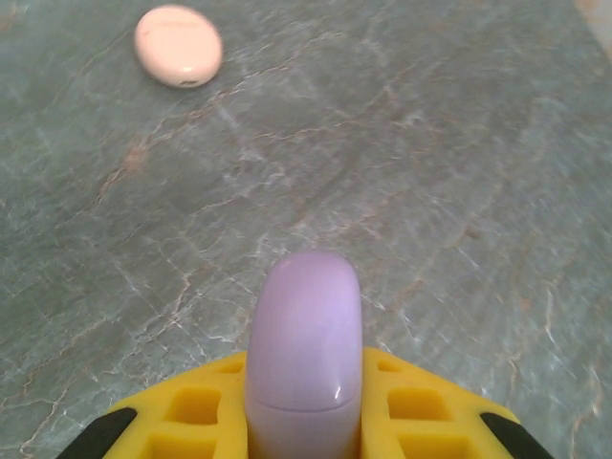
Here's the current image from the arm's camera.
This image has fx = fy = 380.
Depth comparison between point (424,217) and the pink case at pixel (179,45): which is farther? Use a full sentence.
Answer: From the camera's viewpoint, the farther of point (424,217) and the pink case at pixel (179,45) is point (424,217).
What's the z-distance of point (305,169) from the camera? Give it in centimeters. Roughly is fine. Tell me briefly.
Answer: The camera sees point (305,169) at a depth of 24 centimeters.
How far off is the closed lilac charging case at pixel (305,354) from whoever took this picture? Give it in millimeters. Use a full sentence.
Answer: The closed lilac charging case at pixel (305,354) is at a depth of 58 millimeters.
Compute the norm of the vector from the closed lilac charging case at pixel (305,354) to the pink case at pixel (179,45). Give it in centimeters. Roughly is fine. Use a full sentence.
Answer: The distance separating the closed lilac charging case at pixel (305,354) and the pink case at pixel (179,45) is roughly 21 centimeters.
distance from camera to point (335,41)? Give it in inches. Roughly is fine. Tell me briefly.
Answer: Point (335,41) has a depth from the camera of 11 inches.
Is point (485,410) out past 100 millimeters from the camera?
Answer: no
